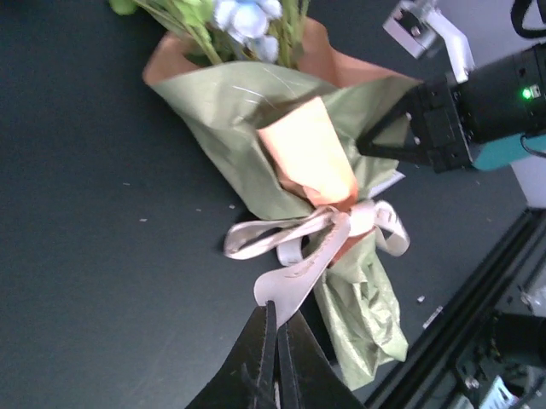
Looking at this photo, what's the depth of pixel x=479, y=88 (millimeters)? Roughly 231 mm.
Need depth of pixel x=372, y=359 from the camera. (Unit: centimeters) 29.6 cm.
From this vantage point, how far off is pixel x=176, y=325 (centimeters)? It's roughly 26.6 cm from the lens.
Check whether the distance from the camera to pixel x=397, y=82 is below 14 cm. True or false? False.
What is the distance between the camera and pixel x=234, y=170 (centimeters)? It's 28.3 cm away.
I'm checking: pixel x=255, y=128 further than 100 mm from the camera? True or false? True.
